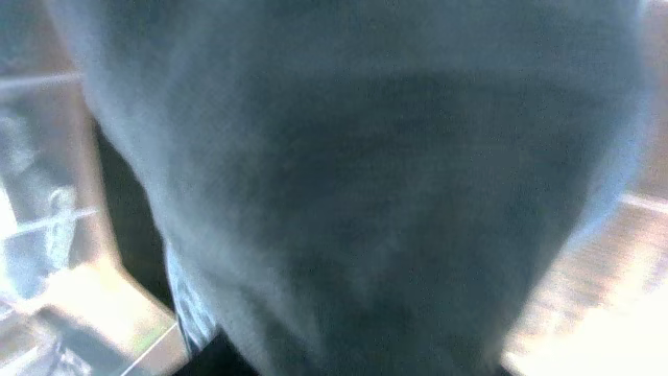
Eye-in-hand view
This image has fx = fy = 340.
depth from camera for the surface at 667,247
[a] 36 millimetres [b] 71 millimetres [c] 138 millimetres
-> [c] 138 millimetres
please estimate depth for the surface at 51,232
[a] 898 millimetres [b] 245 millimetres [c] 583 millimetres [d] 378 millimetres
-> [d] 378 millimetres
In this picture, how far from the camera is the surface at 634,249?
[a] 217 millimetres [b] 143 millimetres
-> [b] 143 millimetres
